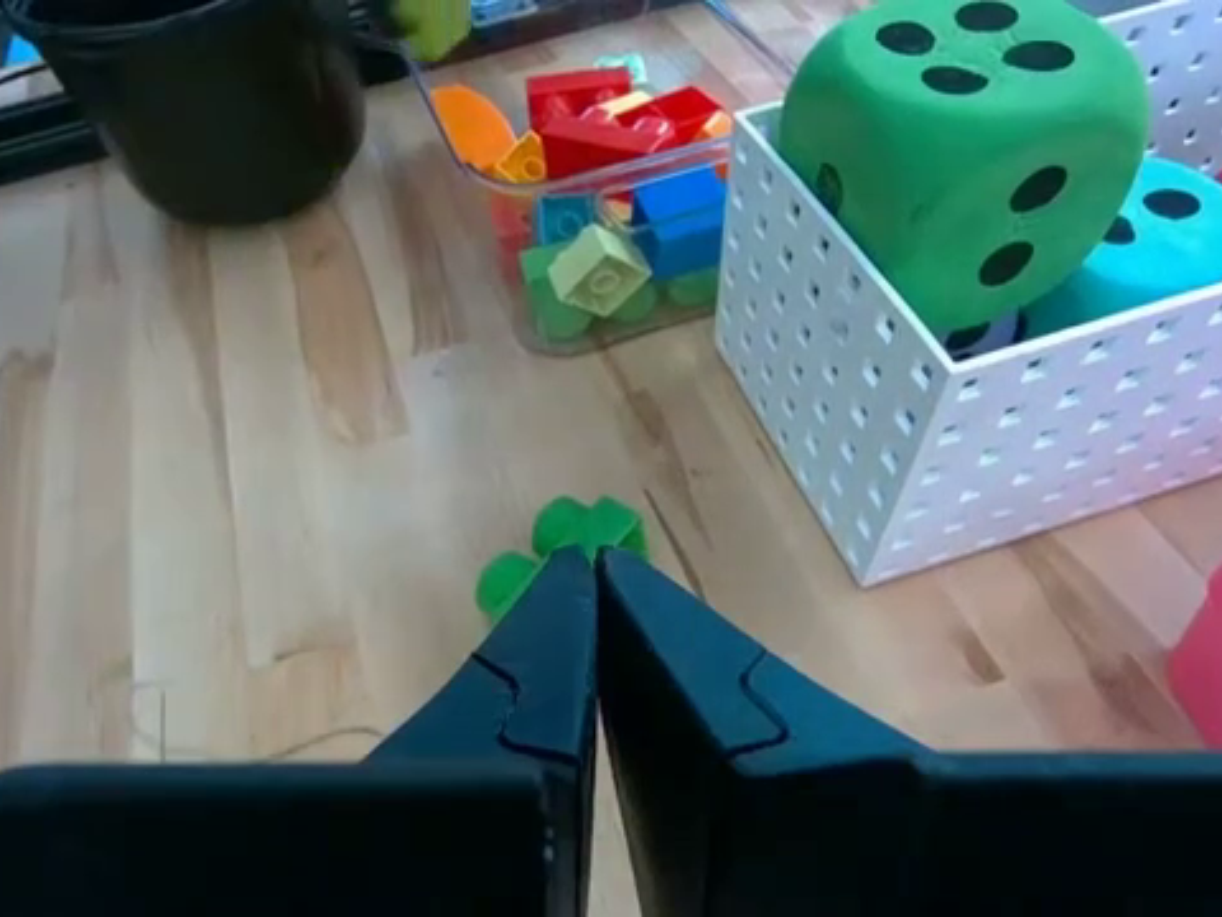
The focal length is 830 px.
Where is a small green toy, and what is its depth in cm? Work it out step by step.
Pixel: (596, 526)
Edge pixels: (477, 583), (635, 512)
Apparent size = √((635 − 477)² + (583 − 512)²) = 173 px
Real size ≈ 6.5 cm
Distance from the camera = focal length × real size ÷ apparent size = 830 × 6.5 ÷ 173 = 31.2 cm
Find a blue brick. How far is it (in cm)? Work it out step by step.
Pixel: (675, 202)
Edge pixels: (671, 177), (695, 271)
Apparent size = √((695 − 671)² + (271 − 177)²) = 97 px
Real size ≈ 4.3 cm
Distance from the camera = focal length × real size ÷ apparent size = 830 × 4.3 ÷ 97 = 36.8 cm
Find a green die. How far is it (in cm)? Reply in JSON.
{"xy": [966, 113], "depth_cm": 22.1}
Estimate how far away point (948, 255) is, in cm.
24.2
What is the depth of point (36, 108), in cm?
59.2
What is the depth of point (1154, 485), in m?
0.313
